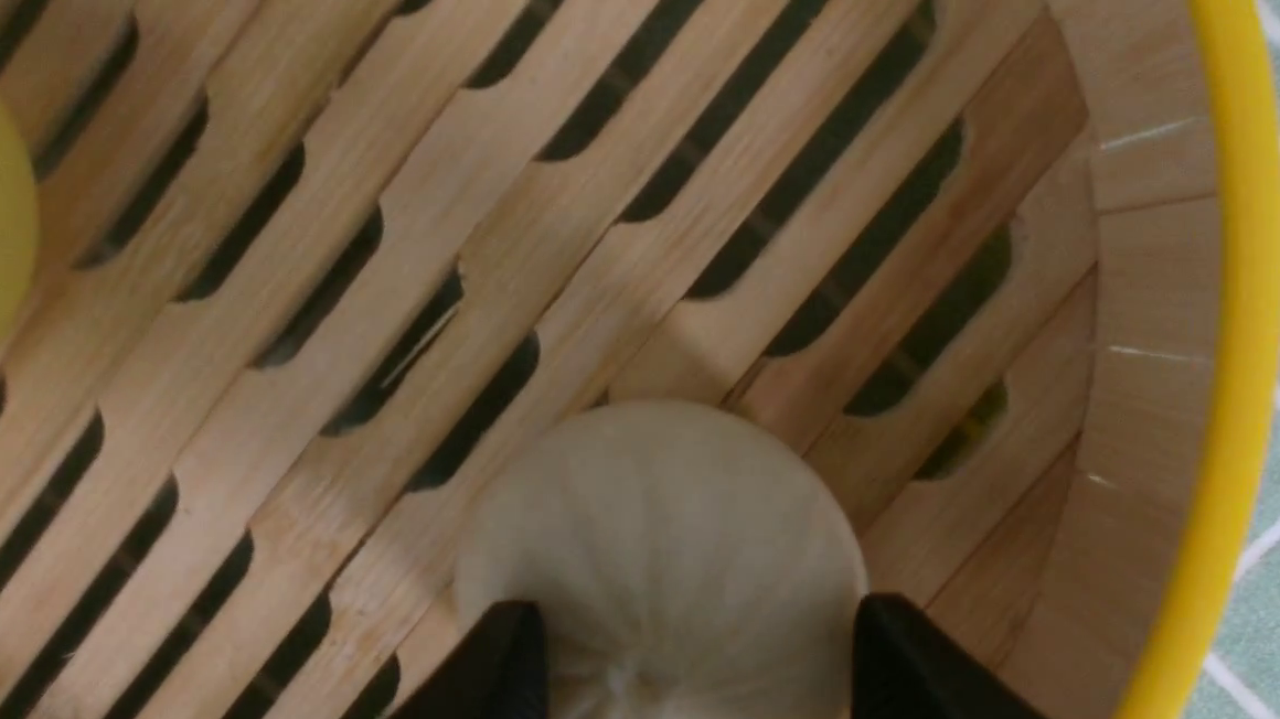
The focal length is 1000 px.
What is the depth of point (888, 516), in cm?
14.7
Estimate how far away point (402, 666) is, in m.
0.15
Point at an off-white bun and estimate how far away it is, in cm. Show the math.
Location: (658, 525)
Endpoints: (552, 672), (837, 504)
Span in the image = √((837 - 552)² + (672 - 504)²) = 331 px
Real span ≈ 3.9 cm
Distance = focal length · real span / span in the image = 1000 · 3.9 / 331 = 11.8 cm
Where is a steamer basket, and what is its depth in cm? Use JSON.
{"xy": [888, 222], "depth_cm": 14.7}
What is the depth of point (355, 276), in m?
0.15
